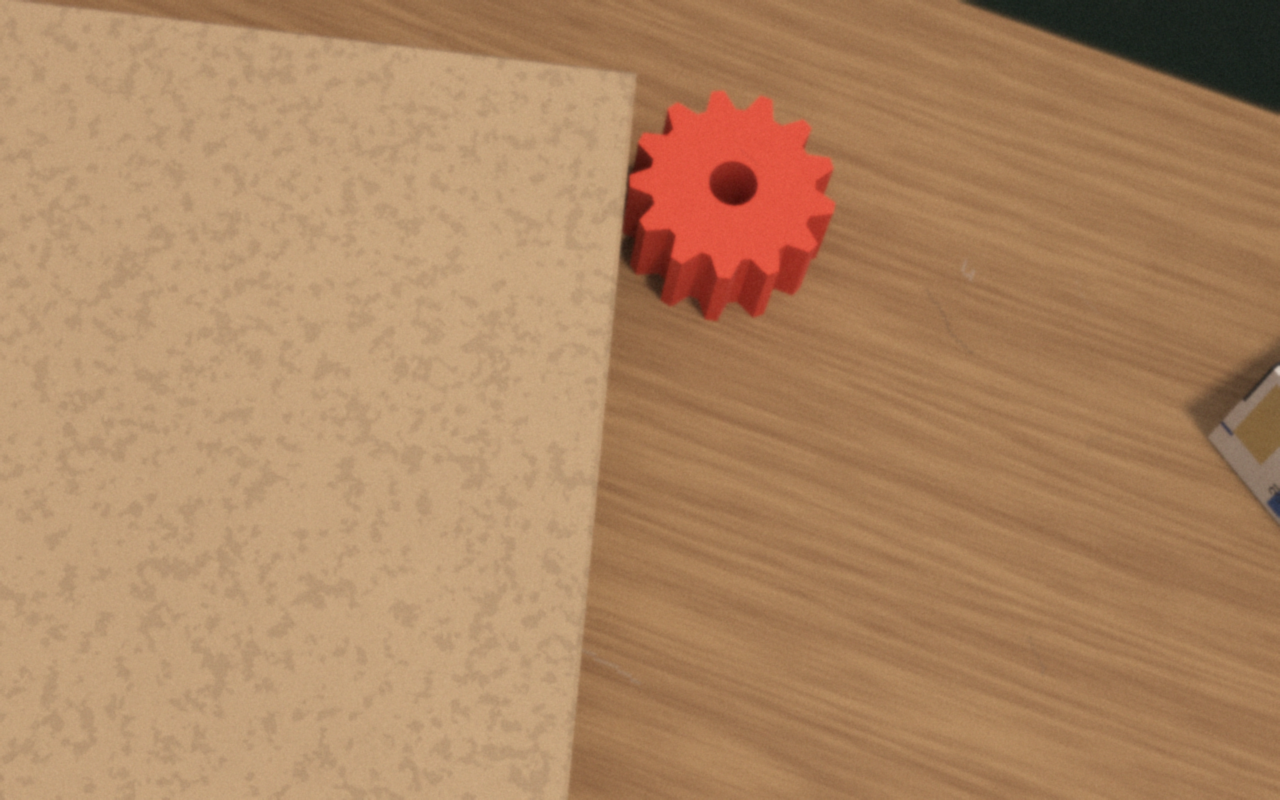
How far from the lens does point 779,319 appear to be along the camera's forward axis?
421 millimetres

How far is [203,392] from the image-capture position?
1.250ft

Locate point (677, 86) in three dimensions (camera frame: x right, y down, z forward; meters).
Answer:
(0.007, -0.056, 0.435)

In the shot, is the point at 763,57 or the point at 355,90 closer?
the point at 355,90

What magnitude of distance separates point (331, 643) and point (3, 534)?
0.172 feet

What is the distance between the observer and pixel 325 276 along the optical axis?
1.278ft

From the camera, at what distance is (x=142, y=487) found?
0.375 metres

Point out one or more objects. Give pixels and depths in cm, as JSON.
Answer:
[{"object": "gear", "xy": [727, 205], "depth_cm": 40.7}]

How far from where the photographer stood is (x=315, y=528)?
0.375 meters

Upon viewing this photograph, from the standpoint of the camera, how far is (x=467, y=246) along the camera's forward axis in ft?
1.292

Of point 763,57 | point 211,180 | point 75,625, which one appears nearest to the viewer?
point 75,625

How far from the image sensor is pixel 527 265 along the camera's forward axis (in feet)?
1.291

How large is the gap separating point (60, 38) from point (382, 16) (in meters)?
0.061

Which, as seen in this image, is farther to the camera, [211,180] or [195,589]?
[211,180]

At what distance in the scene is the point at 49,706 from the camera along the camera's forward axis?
36.1 cm

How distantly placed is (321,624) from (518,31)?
12.3 cm

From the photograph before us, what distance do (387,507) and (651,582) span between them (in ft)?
0.163

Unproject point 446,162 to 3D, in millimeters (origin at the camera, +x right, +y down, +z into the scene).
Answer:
(-32, -39, 399)
